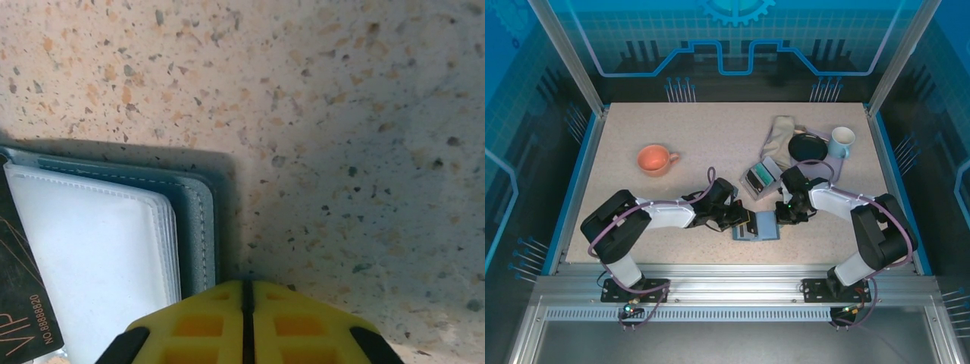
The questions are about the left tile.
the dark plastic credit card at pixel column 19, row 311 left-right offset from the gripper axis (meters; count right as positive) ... -0.090
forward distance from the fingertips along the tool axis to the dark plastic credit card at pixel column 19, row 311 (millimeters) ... 14
